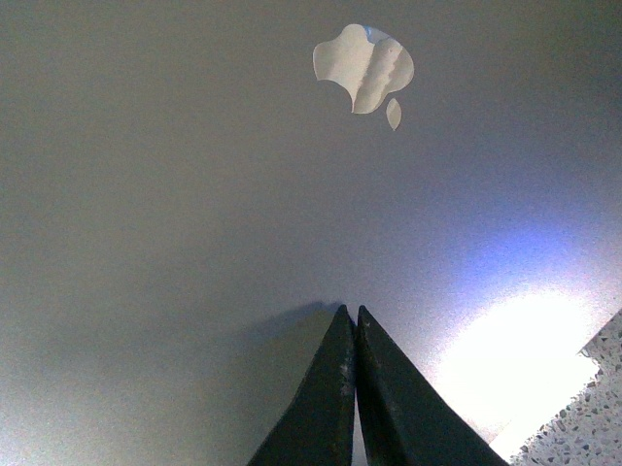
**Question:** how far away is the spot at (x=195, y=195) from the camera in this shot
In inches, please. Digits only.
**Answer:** 4.1

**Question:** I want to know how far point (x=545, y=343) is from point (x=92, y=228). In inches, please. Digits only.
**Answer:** 5.0

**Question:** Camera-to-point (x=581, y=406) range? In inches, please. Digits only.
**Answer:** 4.8

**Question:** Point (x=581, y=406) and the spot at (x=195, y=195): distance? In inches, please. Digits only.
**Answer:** 5.3

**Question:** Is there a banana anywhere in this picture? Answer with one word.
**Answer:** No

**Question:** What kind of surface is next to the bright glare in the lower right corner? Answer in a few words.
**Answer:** A speckled grey surface

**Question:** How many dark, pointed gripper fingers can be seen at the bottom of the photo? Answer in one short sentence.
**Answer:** There are two dark gripper fingers.

